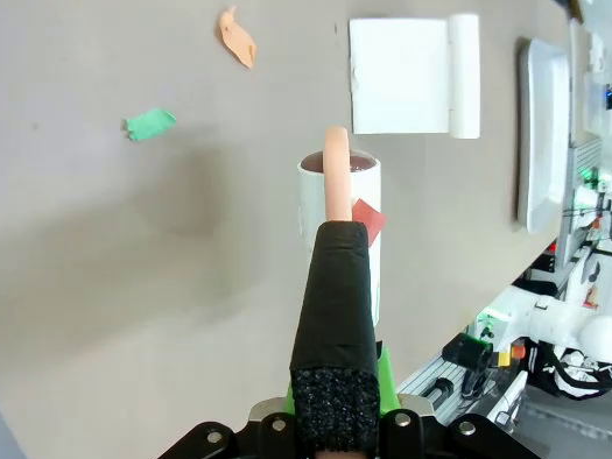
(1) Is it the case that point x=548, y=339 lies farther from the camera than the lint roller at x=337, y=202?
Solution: yes
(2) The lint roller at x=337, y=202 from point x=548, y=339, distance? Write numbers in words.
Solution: thirty-nine inches
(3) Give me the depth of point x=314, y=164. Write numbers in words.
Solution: eight inches
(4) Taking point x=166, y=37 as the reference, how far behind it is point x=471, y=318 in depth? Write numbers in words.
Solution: sixteen inches
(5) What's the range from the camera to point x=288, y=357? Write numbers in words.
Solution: fifteen inches
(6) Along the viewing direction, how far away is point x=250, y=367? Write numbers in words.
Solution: fourteen inches
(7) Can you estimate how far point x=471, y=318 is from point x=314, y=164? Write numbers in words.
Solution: twenty-two inches
